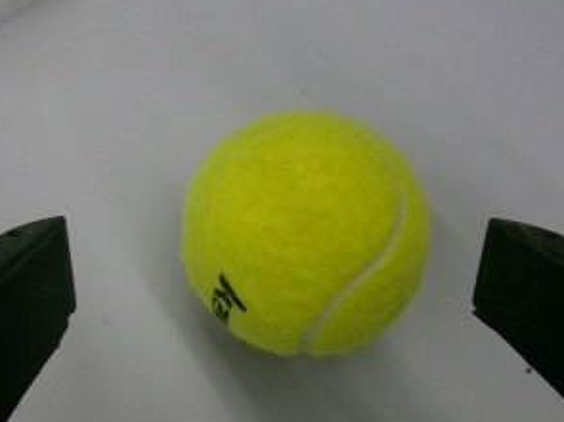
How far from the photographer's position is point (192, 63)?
170mm

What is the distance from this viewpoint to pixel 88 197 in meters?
0.151

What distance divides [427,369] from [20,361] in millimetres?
119

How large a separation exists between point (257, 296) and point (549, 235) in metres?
0.058

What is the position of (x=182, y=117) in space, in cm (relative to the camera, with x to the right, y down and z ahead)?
(-4.0, -3.7, 16.2)

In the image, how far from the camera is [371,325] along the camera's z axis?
0.095 metres

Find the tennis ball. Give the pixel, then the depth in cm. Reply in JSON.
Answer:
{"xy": [306, 233], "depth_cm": 8.4}

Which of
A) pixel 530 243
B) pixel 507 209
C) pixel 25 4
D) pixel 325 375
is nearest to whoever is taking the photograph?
pixel 530 243

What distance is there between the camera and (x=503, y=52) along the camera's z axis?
177mm

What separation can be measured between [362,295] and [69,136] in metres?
0.132

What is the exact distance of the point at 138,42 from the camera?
17.3 centimetres

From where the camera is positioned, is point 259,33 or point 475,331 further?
point 259,33

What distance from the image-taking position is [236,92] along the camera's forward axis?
167mm

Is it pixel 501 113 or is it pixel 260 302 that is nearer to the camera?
pixel 260 302

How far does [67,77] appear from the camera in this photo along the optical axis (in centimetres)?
16.6

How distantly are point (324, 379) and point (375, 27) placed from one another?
141 mm

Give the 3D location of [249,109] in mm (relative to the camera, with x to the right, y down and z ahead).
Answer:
(-13, -40, 165)

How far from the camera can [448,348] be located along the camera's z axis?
141 mm
